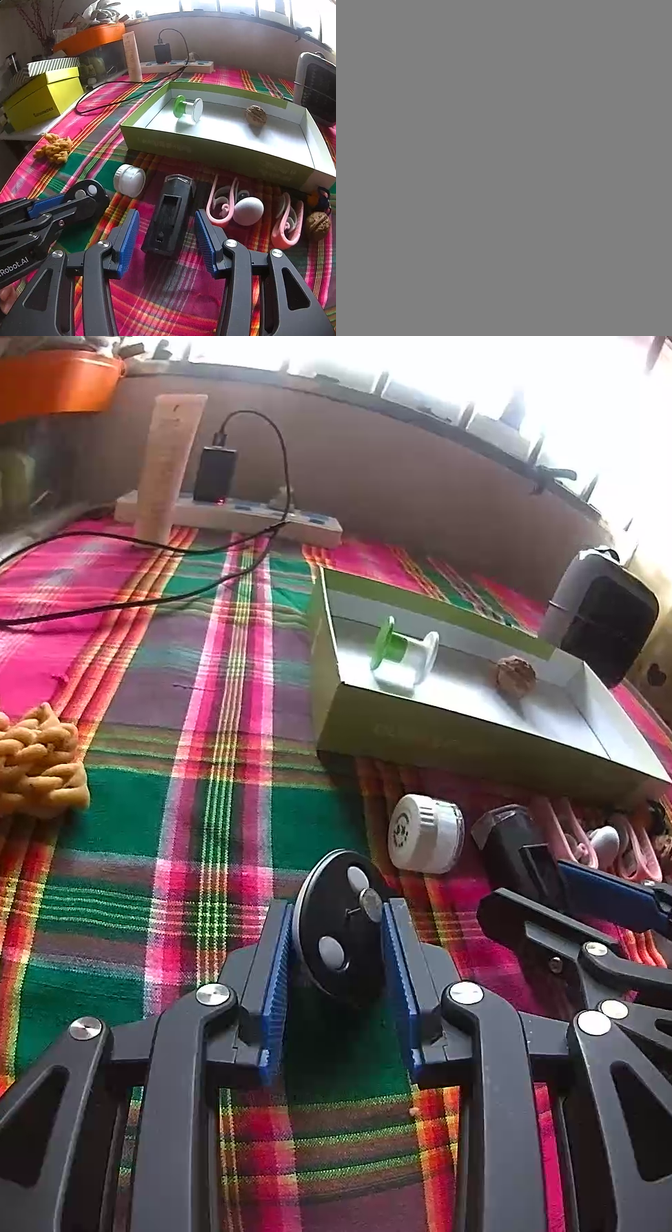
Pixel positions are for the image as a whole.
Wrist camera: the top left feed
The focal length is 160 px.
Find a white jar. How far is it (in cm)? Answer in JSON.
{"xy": [129, 181], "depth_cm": 13.1}
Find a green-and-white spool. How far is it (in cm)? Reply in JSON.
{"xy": [188, 109], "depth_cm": 19.2}
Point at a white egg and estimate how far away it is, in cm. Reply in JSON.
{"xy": [248, 211], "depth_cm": 10.3}
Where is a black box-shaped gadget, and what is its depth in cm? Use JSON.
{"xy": [170, 214], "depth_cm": 10.9}
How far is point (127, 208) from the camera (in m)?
0.140
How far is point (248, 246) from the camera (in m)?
0.102
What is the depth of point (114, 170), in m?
0.172
